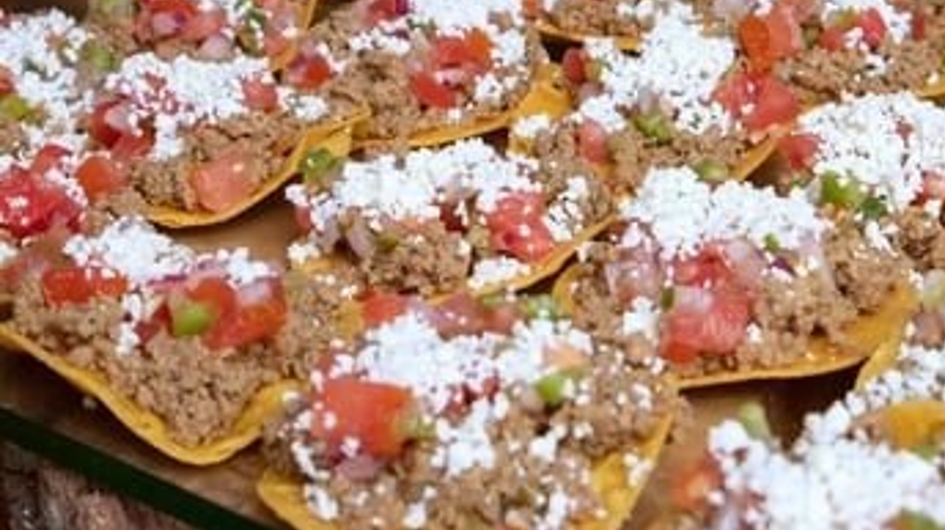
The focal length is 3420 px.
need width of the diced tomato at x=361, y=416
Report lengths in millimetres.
21 millimetres
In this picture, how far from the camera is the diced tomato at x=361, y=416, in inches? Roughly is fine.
29 inches
